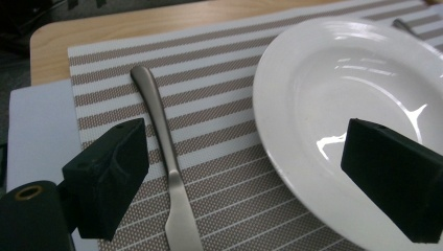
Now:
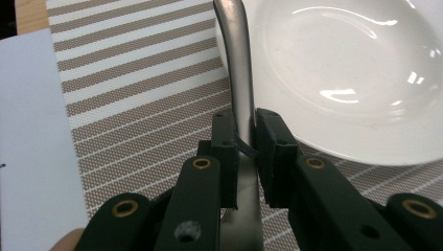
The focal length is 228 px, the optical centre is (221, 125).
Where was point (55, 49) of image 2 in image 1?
[76, 104]
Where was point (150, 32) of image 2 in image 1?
[177, 90]
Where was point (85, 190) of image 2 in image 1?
out of view
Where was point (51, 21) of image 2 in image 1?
[72, 71]
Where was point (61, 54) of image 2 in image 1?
[82, 110]
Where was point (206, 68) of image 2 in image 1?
[235, 134]
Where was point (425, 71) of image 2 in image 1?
out of view
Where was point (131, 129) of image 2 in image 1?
[158, 202]
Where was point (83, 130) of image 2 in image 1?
hidden
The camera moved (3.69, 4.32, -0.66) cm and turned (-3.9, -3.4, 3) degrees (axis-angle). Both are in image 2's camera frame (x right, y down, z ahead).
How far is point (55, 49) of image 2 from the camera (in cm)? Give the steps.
Same point in image 1: (76, 104)
Lens distortion: small
Without the rotation = (76, 104) rotated by (3.9, 3.4, -3) degrees = (92, 96)
Shift in y = 96 - 49 = 47 px
Pixels from centre = 96 - 125 = -29 px
Depth = (focal length × move down - pixels from centre × move ahead) / shift = (228 × 4.32 - (-29) × (-0.66)) / 47 = (984.96 - 19.14) / 47 = 965.82 / 47 = 20.5 cm
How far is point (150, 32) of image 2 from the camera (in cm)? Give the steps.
Same point in image 1: (177, 90)
Lens distortion: small
Without the rotation = (177, 90) rotated by (3.9, 3.4, -3) degrees = (188, 76)
Shift in y = 76 - 32 = 44 px
Pixels from centre = 76 - 125 = -49 px
Depth = (focal length × move down - pixels from centre × move ahead) / shift = (228 × 4.32 - (-49) × (-0.66)) / 44 = (984.96 - 32.34) / 44 = 952.62 / 44 = 21.7 cm
